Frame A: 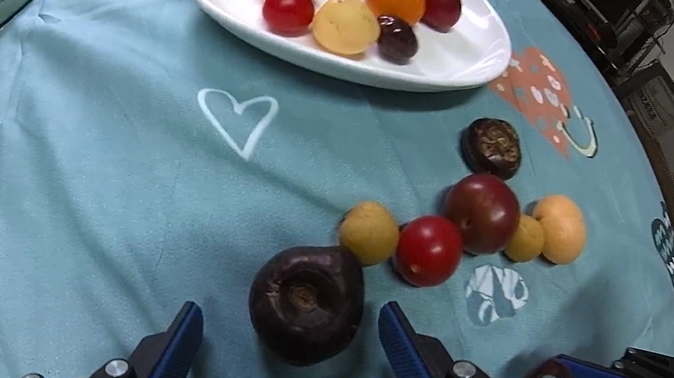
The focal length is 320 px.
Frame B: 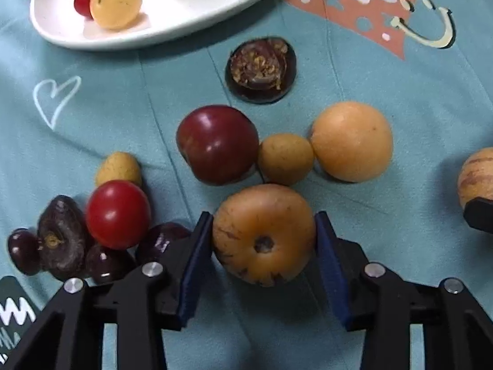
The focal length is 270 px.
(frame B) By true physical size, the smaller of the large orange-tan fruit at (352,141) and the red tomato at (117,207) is the red tomato.
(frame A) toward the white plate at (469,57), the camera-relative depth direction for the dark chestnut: farther
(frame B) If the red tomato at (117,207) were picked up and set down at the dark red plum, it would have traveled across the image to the right.
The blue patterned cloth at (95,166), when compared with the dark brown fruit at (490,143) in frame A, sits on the left.
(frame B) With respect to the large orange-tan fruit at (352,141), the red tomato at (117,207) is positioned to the left in the frame.
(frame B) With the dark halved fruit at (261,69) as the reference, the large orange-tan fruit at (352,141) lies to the right in the picture.
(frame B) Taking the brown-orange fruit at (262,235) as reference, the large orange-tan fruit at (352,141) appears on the right side in the photo.
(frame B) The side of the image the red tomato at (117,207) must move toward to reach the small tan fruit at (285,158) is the right.
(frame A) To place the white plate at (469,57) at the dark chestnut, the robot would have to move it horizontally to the left in the image.
